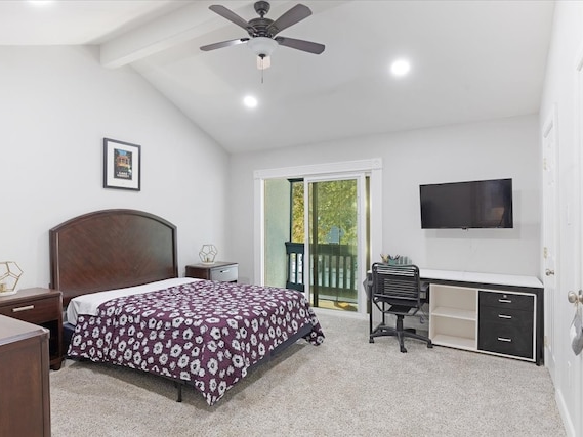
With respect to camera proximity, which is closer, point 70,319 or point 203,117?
point 70,319

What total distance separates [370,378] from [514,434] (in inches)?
40.8

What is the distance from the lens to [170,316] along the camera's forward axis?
276 centimetres

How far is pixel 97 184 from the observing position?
4.00 metres

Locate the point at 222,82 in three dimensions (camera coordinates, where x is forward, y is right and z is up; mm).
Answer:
(4283, -793, 1569)

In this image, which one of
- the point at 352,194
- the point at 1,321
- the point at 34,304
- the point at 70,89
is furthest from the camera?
the point at 352,194

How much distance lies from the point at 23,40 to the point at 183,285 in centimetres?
271

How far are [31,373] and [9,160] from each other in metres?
2.63

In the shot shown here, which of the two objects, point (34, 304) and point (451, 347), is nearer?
point (34, 304)

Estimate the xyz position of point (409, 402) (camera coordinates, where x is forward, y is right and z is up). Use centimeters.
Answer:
(264, 82, -129)

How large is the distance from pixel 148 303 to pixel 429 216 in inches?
119

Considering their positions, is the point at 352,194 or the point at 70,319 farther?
the point at 352,194

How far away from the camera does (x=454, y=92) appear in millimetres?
3831

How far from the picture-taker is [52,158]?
3585mm

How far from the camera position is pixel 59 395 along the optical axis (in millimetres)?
2682

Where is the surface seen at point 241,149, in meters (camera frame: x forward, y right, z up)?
(5.71, -0.77, 1.05)

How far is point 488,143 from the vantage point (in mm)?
4103

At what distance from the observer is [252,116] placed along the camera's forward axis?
15.9 feet

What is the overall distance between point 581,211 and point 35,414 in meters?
2.59

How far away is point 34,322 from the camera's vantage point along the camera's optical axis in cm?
301

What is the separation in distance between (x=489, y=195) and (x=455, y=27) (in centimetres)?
165

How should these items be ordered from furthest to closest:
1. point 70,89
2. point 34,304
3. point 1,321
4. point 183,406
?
point 70,89 > point 34,304 > point 183,406 > point 1,321

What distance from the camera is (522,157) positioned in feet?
12.9
